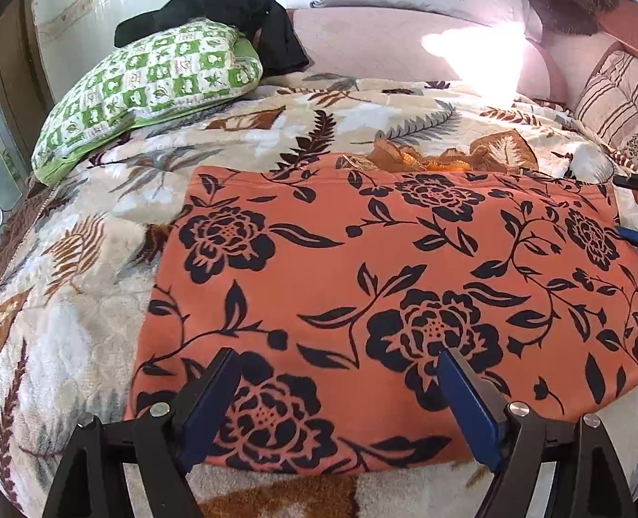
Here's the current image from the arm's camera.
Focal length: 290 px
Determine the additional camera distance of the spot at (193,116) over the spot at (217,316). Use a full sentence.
The spot at (193,116) sits deeper in the scene than the spot at (217,316), by 0.293 m.
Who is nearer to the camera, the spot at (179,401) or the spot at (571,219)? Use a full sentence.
In the depth comparison of the spot at (179,401) and the spot at (571,219), the closer one is the spot at (179,401).
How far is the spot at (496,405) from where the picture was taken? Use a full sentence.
Judging by eye, the spot at (496,405) is 0.066 m from the camera.
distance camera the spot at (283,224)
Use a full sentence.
Judging by eye, the spot at (283,224) is 0.198 m from the camera.
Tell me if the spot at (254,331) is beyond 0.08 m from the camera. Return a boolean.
true
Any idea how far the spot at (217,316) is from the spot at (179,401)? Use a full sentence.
The spot at (179,401) lies at a distance from the spot at (217,316) of about 0.082 m.
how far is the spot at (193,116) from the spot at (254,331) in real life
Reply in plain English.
Straight-line distance, the spot at (254,331) to the spot at (193,116): 0.473 m.
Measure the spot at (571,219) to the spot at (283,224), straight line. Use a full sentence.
The 3D distance between the spot at (571,219) and the spot at (283,224) comes to 0.267 m.
